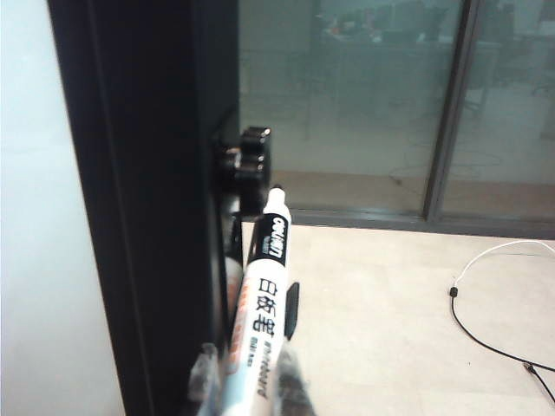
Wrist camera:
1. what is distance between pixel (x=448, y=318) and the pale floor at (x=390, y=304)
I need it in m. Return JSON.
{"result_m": 0.201}
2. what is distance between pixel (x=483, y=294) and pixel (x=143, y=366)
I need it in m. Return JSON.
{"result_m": 1.682}
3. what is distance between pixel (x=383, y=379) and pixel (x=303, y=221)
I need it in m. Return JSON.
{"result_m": 0.918}
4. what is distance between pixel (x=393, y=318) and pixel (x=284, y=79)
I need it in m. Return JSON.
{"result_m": 1.032}
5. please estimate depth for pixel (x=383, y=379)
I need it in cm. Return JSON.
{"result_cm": 115.2}
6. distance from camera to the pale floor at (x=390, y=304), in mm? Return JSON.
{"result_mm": 1452}
